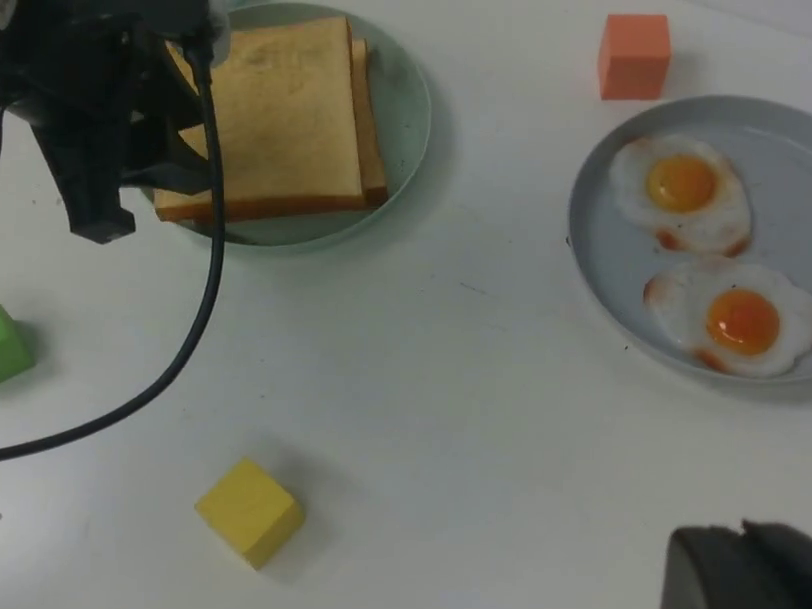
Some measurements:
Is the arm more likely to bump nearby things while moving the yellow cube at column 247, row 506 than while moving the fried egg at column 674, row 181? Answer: No
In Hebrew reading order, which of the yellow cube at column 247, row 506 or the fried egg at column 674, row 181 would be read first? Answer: The fried egg
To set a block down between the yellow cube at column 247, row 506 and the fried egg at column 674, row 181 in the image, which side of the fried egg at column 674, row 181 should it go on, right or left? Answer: Left
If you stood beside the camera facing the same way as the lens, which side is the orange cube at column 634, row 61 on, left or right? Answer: Right
